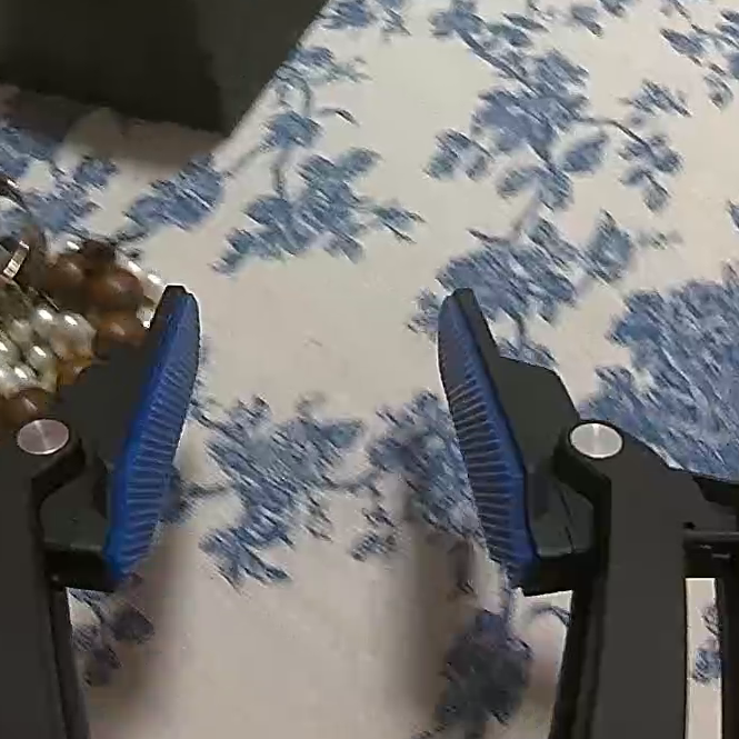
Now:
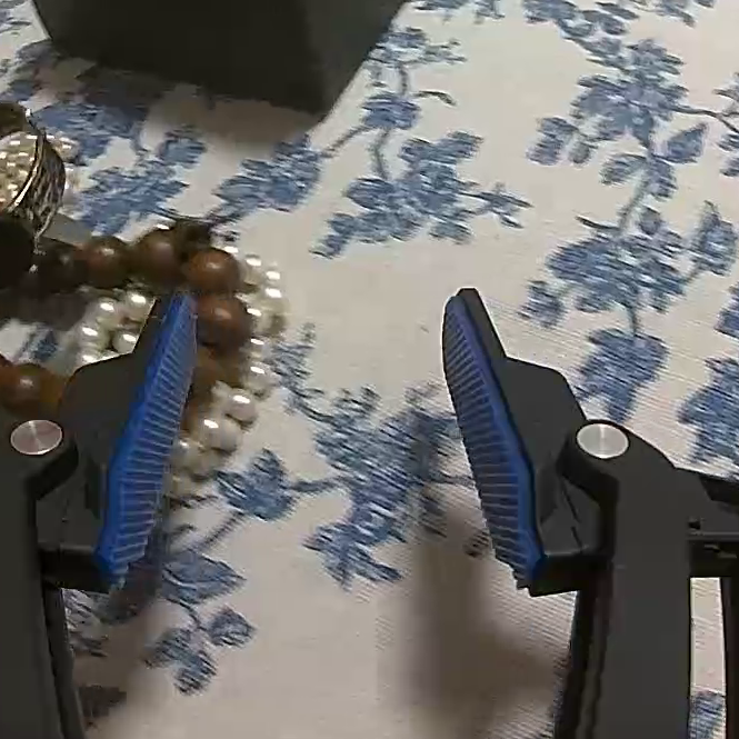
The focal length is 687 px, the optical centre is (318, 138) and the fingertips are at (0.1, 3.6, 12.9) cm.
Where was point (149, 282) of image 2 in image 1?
[60, 300]
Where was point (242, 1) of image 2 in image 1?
[153, 27]
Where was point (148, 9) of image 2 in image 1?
[62, 36]
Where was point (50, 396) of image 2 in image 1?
out of view
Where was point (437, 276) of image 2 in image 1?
[330, 290]
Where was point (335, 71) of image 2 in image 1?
[241, 92]
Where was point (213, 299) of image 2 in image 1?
[113, 316]
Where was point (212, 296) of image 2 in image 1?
[113, 313]
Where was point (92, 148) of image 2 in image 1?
[13, 170]
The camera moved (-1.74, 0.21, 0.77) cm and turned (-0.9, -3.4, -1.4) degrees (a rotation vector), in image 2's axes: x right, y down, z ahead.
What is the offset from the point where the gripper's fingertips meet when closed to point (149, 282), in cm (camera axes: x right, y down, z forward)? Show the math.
Same point in image 1: (60, 300)
Lens distortion: too large to triangulate
Depth by eye ≈ 15.8 cm
Right of the camera = (x - centre x) × depth / focal length = (149 - 318) × 15.8 / 687 = -3.9 cm
Down from the camera = (y - centre y) × depth / focal length = (282 - 138) × 15.8 / 687 = 3.3 cm
Offset = (right, down, depth) - fingertips = (-3.9, 3.3, 15.8) - (0.1, 3.6, 12.9) = (-4.0, -0.3, 2.9) cm
Between the fingers? no
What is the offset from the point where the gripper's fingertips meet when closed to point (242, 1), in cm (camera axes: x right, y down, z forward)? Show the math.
Same point in image 1: (153, 27)
Lens distortion: too large to triangulate
Depth by eye ≈ 19.3 cm
Right of the camera = (x - centre x) × depth / focal length = (242 - 318) × 19.3 / 687 = -2.1 cm
Down from the camera = (y - centre y) × depth / focal length = (1 - 138) × 19.3 / 687 = -3.8 cm
Offset = (right, down, depth) - fingertips = (-2.1, -3.8, 19.3) - (0.1, 3.6, 12.9) = (-2.2, -7.4, 6.4) cm
Between the fingers? no
